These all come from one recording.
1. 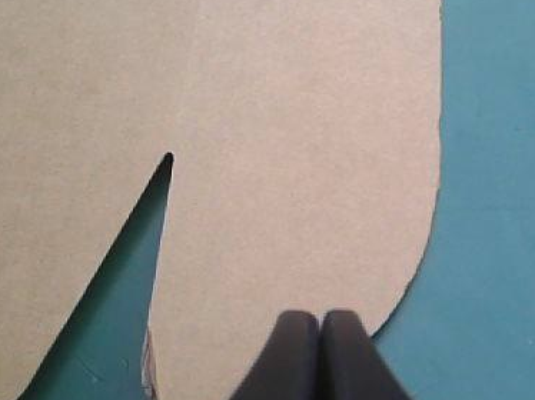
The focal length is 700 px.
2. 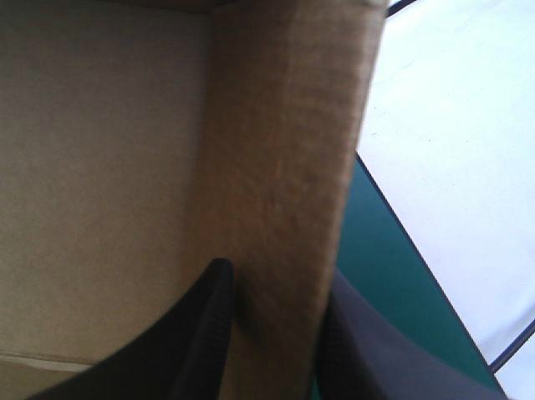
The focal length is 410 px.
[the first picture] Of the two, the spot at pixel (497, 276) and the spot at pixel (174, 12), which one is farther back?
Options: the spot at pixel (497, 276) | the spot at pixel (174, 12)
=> the spot at pixel (174, 12)
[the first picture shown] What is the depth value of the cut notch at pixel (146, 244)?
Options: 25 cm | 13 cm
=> 25 cm
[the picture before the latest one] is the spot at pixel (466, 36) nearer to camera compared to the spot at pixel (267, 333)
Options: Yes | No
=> No
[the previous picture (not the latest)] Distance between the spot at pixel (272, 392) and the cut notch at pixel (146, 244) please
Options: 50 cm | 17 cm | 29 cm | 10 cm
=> 17 cm
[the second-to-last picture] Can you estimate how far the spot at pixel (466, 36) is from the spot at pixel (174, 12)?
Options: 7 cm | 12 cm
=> 12 cm
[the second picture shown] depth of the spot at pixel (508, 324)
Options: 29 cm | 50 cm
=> 29 cm
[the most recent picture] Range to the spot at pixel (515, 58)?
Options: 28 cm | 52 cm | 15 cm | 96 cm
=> 28 cm
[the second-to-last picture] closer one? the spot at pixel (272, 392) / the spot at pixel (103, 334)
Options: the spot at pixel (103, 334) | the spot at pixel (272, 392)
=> the spot at pixel (272, 392)
